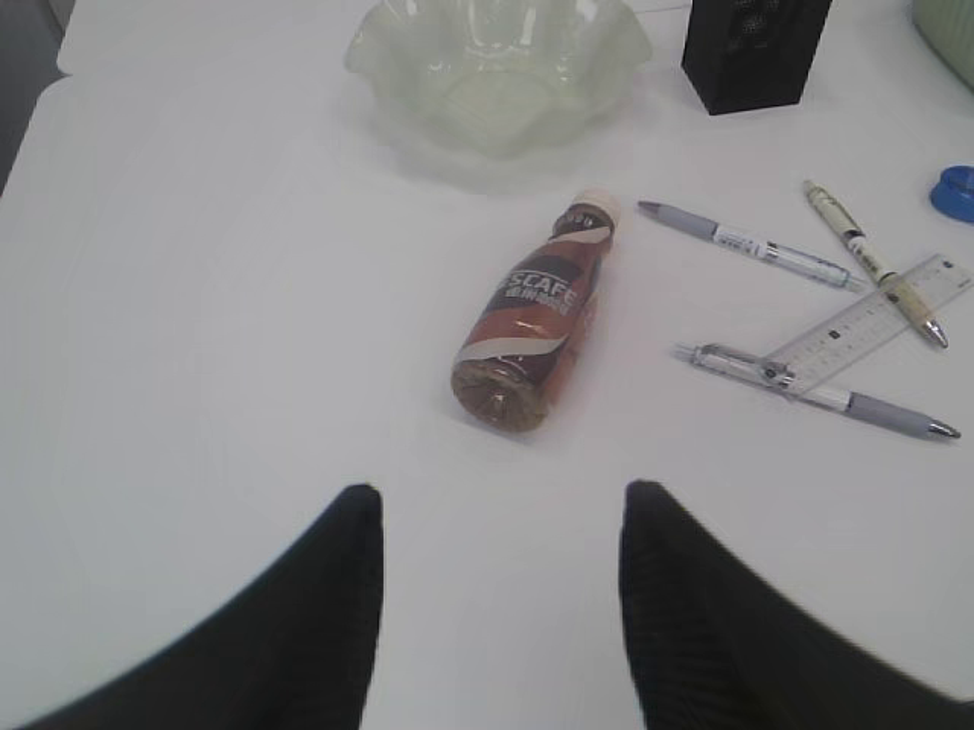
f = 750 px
> Does the coffee fit in 2.4 cm of space side to side? Return a boolean.
false
> Say how far the coffee near (x=533, y=320) is from the plate near (x=495, y=78). (in cm)
It's about 30.9 cm.
> Which of the coffee and the plate is at the front, depth-wise?
the coffee
